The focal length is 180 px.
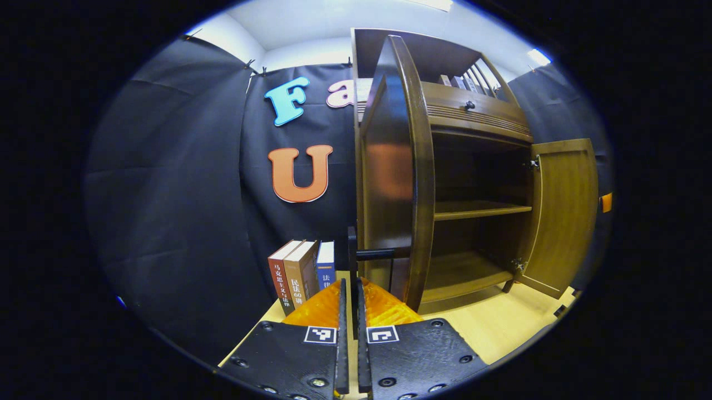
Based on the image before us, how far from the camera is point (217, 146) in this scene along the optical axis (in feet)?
1.86

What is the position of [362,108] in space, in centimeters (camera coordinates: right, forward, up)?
(2.1, 32.9, 22.9)

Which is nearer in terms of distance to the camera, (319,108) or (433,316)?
(433,316)

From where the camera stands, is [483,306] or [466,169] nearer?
[483,306]

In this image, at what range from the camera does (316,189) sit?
0.81 m

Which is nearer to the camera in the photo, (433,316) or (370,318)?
(370,318)

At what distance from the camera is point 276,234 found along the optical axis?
0.82m

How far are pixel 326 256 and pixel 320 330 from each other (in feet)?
1.14

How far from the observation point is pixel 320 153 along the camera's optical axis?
0.80 metres

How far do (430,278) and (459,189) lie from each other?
42.9 cm

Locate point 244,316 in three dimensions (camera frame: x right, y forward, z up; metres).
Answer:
(-0.551, 0.594, -0.654)

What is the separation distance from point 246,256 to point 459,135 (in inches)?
38.59

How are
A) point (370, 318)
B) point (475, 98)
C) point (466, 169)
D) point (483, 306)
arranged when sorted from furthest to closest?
point (466, 169) → point (483, 306) → point (475, 98) → point (370, 318)

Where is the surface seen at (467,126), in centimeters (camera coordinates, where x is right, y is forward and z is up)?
(26.9, 31.9, 20.4)

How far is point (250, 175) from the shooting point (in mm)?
763

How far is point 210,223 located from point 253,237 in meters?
0.28

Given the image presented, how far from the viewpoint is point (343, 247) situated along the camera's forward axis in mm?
838

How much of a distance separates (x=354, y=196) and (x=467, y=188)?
20.38 inches

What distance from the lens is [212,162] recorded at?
557mm

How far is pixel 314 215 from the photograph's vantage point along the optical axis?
0.82 metres

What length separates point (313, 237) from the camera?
831 millimetres

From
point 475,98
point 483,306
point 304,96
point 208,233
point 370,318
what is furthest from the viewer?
point 304,96

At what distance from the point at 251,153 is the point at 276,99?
0.37 m
